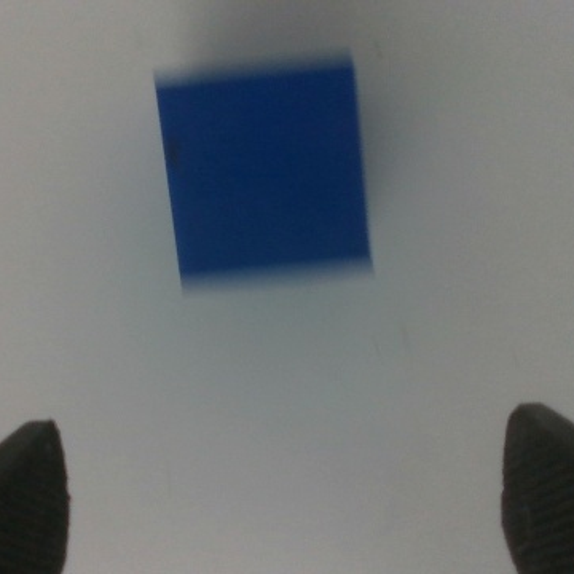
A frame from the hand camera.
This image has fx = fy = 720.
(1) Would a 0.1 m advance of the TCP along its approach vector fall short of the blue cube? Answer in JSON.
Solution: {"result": false}
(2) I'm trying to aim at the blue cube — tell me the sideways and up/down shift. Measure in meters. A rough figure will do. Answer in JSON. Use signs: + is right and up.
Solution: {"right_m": -0.01, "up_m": 0.04}
